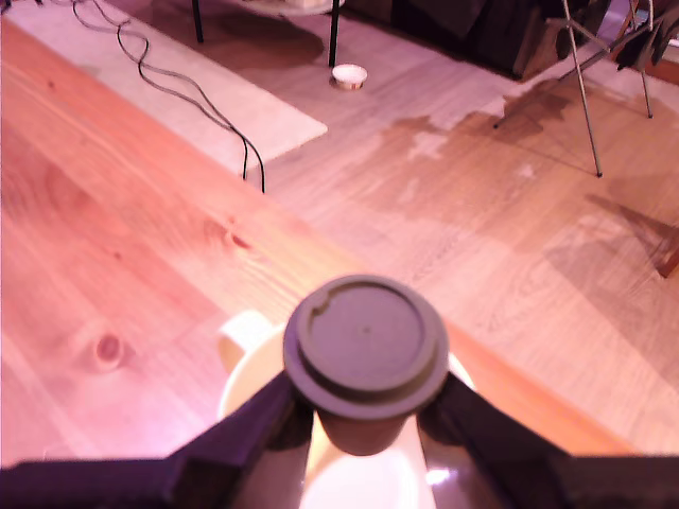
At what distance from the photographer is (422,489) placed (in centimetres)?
20.4

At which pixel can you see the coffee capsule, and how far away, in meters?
(366, 348), 0.096 meters

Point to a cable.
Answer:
[177, 93]

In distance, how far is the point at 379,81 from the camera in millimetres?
2010

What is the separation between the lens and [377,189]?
1507mm

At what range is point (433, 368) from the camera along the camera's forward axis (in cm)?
9.7

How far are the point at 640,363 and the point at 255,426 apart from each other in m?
1.29

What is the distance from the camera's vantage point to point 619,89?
215.4 cm

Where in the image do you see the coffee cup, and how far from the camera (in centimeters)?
[249, 366], 15.7 centimeters

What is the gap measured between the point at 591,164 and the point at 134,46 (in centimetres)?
187.5

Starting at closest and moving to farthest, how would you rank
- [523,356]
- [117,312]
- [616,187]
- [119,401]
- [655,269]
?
[119,401], [117,312], [523,356], [655,269], [616,187]

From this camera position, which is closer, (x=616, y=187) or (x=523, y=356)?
(x=523, y=356)

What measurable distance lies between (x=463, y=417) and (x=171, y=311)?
209 mm

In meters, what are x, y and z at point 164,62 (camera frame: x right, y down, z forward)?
(-0.720, -0.797, 1.950)

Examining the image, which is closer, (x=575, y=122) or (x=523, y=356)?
(x=523, y=356)

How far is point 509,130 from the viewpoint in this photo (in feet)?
6.00

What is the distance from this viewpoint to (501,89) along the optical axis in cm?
206.4

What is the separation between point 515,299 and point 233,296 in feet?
3.60

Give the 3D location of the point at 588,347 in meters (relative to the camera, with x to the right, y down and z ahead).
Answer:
(0.591, 0.214, 1.159)

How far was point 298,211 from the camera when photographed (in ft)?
4.58
